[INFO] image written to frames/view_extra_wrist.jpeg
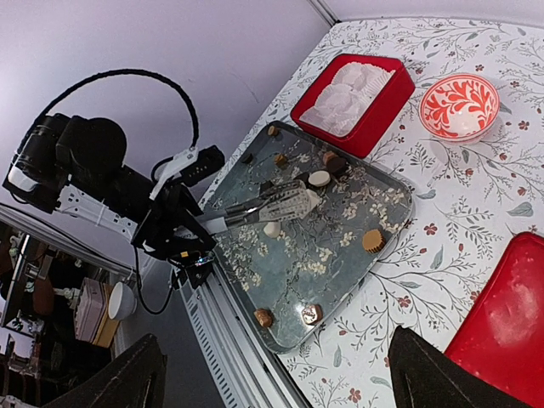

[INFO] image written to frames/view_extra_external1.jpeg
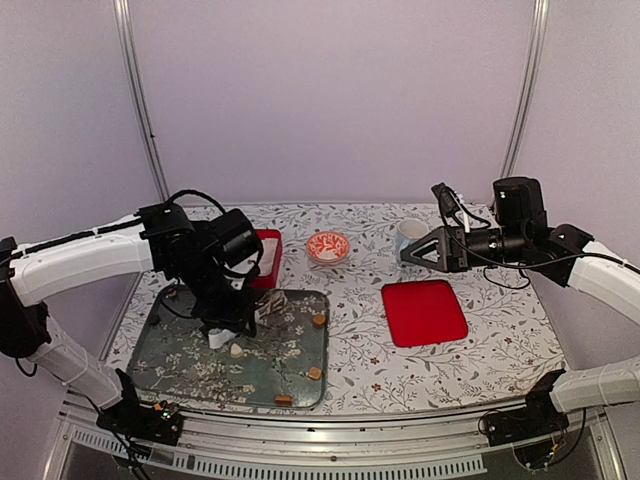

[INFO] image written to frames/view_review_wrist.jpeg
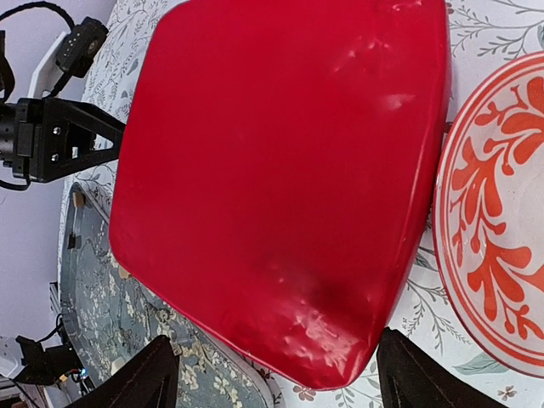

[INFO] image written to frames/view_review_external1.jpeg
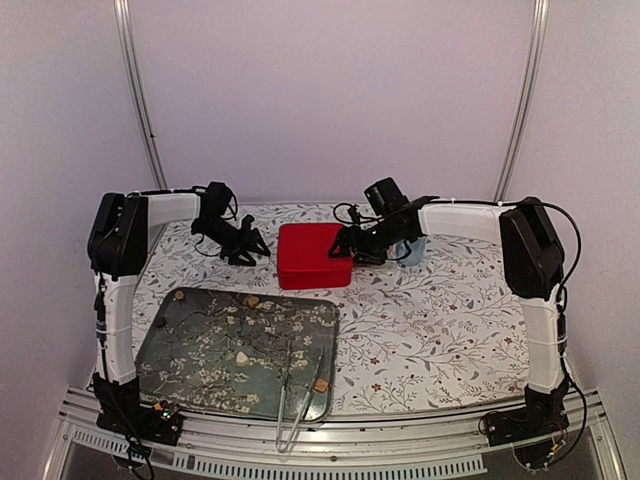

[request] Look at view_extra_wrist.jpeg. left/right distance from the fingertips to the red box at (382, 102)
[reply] 17.3 cm right
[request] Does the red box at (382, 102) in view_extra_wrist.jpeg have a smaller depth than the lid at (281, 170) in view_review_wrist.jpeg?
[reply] no
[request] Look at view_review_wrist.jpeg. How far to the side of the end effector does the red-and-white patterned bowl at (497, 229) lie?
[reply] 10.0 cm right
